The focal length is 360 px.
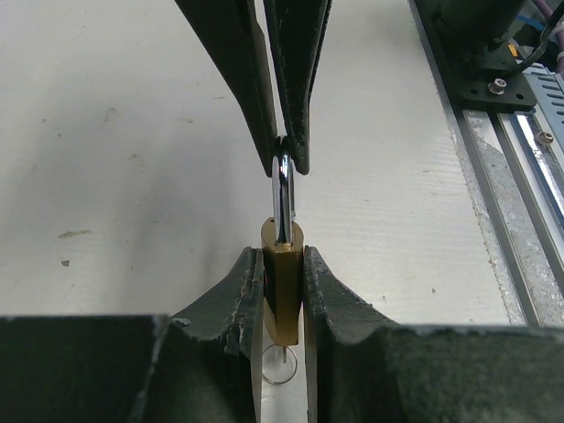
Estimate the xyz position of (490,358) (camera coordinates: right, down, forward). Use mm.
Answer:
(19, 13, 31)

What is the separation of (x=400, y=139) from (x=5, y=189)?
24.3 centimetres

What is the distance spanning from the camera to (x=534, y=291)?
20.3 cm

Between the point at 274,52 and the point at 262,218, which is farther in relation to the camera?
the point at 262,218

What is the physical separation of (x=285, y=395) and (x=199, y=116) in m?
0.175

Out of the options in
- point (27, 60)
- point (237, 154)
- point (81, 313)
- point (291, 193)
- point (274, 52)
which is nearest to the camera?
point (274, 52)

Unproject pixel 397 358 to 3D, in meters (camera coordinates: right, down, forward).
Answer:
(0.011, 0.014, 0.035)

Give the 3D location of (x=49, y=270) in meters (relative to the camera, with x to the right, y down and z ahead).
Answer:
(-0.114, 0.029, 0.175)

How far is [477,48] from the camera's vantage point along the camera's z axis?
301 mm

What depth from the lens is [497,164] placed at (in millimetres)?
253

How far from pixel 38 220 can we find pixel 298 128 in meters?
0.151

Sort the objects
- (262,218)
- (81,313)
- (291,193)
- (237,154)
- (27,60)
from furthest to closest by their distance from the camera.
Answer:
(27,60), (237,154), (262,218), (81,313), (291,193)

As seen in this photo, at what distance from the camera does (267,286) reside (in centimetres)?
13.8

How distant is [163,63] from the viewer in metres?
0.261

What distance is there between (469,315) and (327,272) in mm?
120

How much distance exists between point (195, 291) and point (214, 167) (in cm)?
7.8

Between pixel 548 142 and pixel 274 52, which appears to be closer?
pixel 274 52

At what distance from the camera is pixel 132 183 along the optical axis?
8.11 inches

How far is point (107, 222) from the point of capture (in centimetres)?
19.2

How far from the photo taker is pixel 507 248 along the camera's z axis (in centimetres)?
21.6

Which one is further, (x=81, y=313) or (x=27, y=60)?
(x=27, y=60)

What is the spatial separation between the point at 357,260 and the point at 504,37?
0.261 m

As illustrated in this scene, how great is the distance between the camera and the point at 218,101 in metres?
0.248
